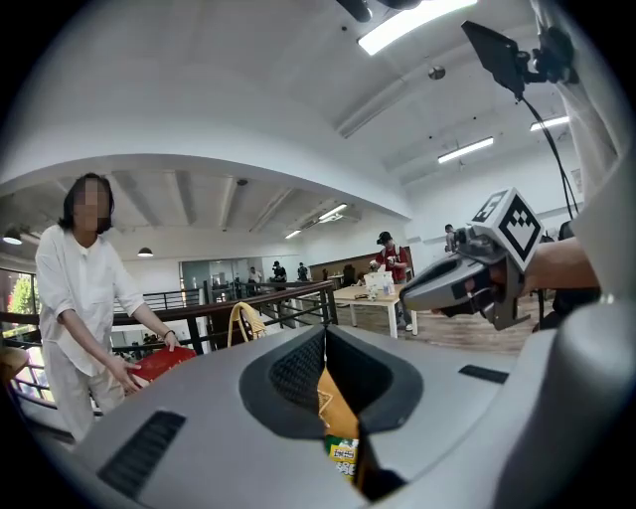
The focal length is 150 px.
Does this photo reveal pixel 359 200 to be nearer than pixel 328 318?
No

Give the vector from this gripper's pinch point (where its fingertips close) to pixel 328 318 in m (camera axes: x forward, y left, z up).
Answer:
(1.530, -0.082, -0.688)

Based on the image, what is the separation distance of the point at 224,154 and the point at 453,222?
4812 millimetres

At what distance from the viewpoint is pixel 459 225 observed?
3043mm

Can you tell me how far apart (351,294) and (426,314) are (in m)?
1.68

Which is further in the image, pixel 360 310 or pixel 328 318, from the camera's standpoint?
pixel 360 310

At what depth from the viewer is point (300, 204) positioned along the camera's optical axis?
4.63 meters

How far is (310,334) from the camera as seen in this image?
9.0 centimetres

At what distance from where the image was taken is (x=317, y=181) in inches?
66.48

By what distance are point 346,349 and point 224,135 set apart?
69.84 inches

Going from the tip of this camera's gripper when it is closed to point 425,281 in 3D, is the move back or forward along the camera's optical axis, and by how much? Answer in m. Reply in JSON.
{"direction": "forward", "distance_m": 0.074}

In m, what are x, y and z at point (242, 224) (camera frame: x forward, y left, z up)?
(5.384, 2.997, 1.154)

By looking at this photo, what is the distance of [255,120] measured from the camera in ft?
4.21

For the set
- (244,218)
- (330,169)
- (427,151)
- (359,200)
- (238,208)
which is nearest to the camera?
(330,169)

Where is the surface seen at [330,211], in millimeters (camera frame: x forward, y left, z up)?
(4532, -305, 1321)

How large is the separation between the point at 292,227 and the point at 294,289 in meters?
4.80

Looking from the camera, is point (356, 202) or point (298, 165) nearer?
point (298, 165)

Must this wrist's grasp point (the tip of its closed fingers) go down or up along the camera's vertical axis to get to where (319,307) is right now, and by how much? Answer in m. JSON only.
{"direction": "down", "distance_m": 0.495}

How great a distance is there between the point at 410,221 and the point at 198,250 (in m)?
7.03

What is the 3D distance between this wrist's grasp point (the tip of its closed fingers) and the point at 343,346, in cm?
2.6

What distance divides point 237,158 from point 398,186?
3928mm

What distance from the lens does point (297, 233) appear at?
18.803 ft

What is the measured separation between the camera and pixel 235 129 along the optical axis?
1.12 meters

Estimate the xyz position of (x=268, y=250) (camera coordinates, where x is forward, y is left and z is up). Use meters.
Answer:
(5.504, 1.953, 0.149)

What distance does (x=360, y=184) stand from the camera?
2317mm

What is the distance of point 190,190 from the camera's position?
2958mm

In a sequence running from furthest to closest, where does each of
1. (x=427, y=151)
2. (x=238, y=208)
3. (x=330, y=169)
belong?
1. (x=238, y=208)
2. (x=427, y=151)
3. (x=330, y=169)
